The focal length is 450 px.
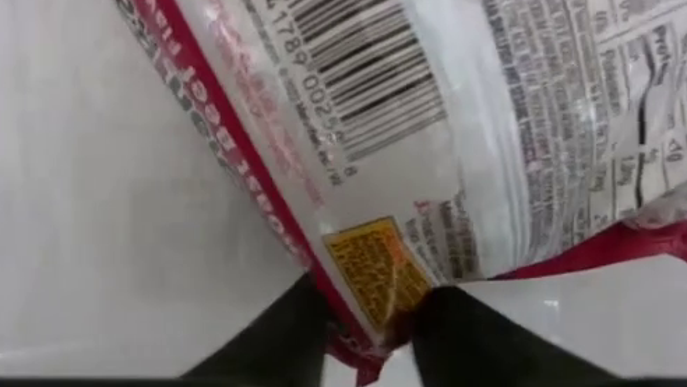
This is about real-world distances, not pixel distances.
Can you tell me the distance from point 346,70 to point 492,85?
22mm

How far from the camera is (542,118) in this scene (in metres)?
0.07

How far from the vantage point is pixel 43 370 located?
12.4cm

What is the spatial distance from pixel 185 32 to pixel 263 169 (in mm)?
23

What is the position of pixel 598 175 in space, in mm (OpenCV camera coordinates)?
(43, -3, 78)

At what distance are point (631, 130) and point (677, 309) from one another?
0.259 ft

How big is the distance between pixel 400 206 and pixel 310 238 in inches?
0.62

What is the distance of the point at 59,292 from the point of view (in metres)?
0.12

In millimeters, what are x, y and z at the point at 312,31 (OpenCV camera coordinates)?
(-5, -23, 66)

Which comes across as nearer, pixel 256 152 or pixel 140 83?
pixel 256 152

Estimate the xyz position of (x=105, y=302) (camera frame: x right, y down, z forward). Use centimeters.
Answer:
(-6.7, 3.0, 12.2)

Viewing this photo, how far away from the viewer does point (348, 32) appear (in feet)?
0.22

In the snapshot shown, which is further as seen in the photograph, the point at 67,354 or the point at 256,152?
the point at 67,354

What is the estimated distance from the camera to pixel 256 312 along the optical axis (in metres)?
0.12

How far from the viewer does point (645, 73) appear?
0.07 m

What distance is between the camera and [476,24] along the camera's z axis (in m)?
0.07

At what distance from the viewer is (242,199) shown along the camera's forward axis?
11.9 cm

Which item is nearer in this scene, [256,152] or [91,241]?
[256,152]

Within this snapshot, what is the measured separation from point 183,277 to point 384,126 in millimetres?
79

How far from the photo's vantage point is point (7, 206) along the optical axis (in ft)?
0.38
